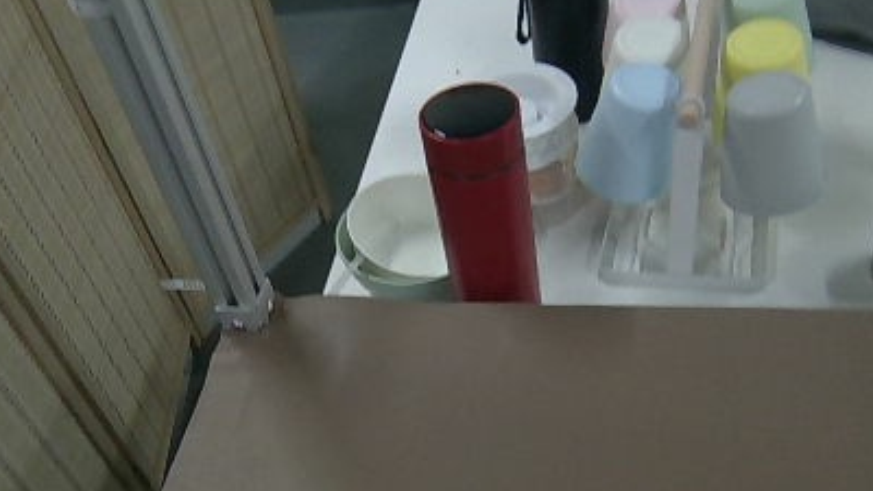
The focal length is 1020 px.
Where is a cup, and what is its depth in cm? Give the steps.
Pixel: (769, 160)
Opposite edges: (723, 144), (821, 144)
Size in pixels = 821 − 723 = 98 px
Actual size ≈ 6.4 cm
Distance = focal length × actual size ÷ size in pixels = 1020 × 6.4 ÷ 98 = 66.6 cm
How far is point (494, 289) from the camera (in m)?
0.625
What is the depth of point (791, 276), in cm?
70.2
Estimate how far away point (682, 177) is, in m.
0.645
